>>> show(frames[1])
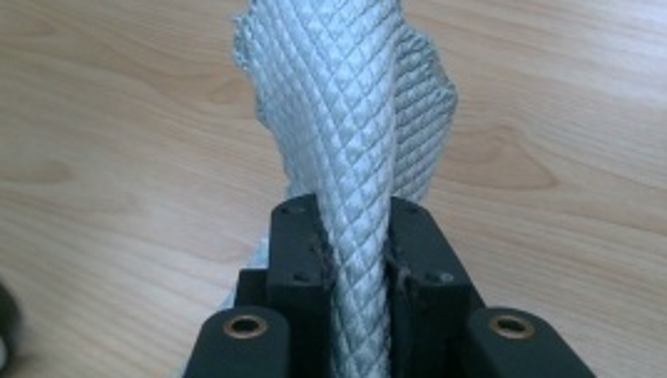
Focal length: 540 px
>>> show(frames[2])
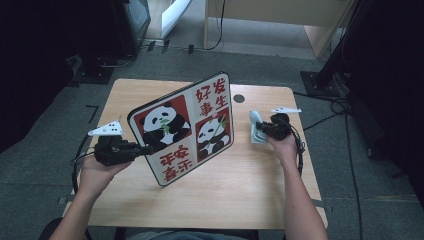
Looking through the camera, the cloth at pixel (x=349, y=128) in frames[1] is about 3.5 inches away.
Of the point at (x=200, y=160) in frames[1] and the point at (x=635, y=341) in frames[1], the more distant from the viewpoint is the point at (x=200, y=160) in frames[1].
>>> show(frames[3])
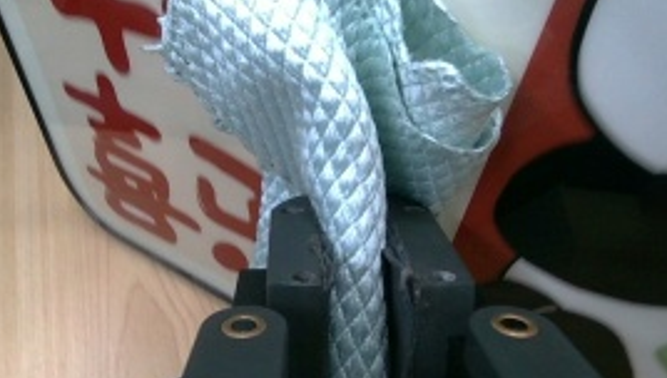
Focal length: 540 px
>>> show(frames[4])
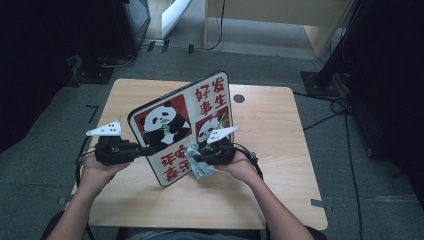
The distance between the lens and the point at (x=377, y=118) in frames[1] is 3.5 inches.
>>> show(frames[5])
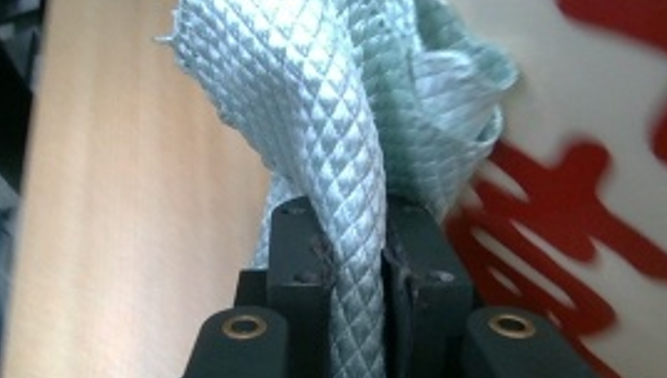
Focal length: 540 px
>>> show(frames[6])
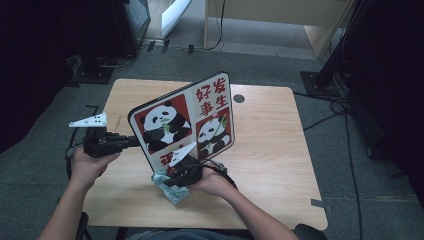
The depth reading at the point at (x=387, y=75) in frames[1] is 3.6 inches.
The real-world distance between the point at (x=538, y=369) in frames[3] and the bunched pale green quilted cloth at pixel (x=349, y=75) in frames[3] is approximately 1.8 inches.
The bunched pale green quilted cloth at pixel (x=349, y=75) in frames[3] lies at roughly 3.1 inches from the camera.
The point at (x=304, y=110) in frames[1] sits 3.6 inches from the camera.
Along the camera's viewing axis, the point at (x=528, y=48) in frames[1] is 8.1 inches out.
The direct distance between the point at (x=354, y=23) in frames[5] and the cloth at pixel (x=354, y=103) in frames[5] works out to 0.5 inches.
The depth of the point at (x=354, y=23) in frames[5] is 3.4 inches.
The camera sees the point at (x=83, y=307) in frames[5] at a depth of 6.7 inches.
